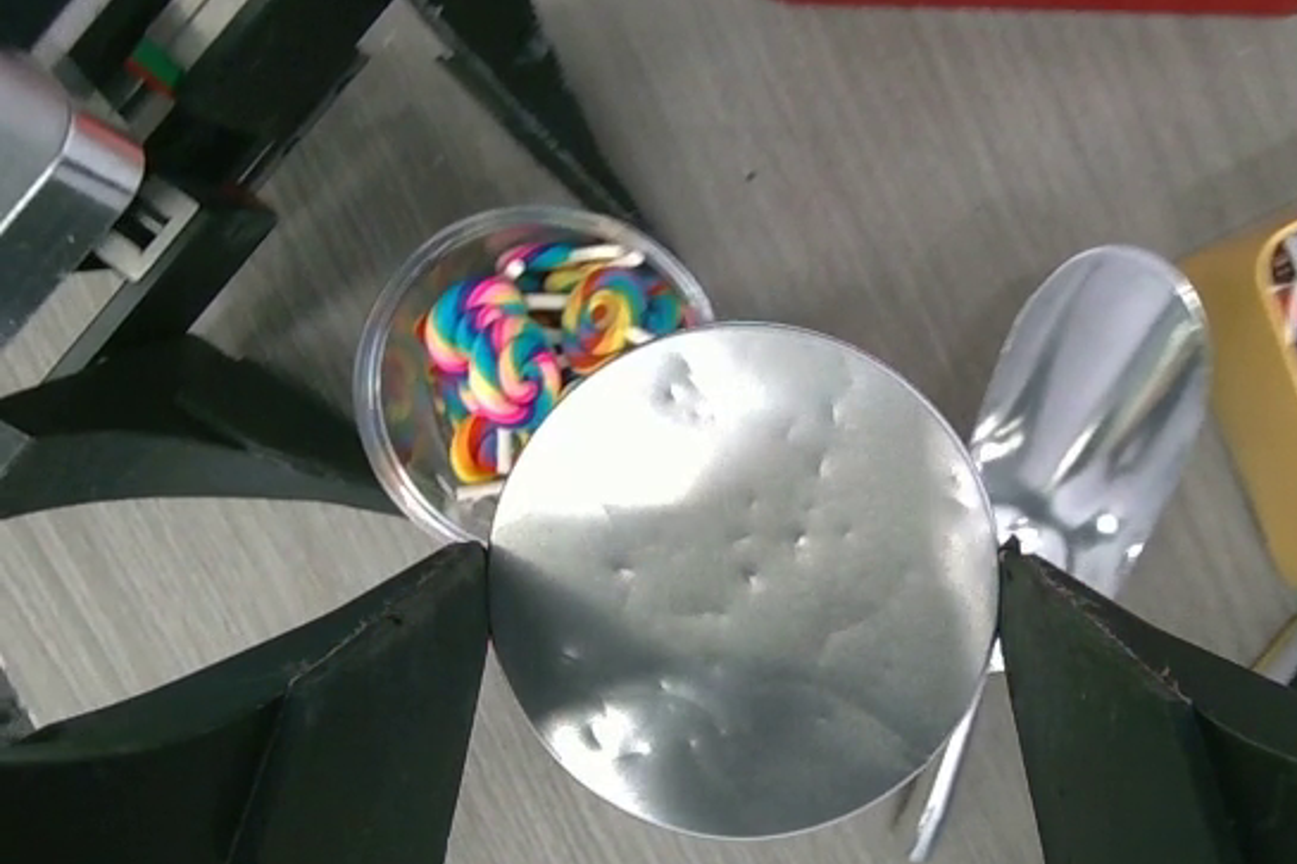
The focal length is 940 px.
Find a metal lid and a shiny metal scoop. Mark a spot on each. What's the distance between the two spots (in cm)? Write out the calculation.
Metal lid: pixel (748, 584), depth ≈ 14.5 cm
Shiny metal scoop: pixel (1091, 412), depth ≈ 22.3 cm
Difference across the image ≈ 8.7 cm
Depth difference = 22.3 - 14.5 = 7.8 cm
Total distance = sqrt(difference across the image^2 + depth difference^2) = sqrt(8.7^2 + 7.8^2) = 11.7 cm
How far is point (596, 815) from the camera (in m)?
0.28
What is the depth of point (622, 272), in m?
0.23
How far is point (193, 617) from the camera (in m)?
0.26
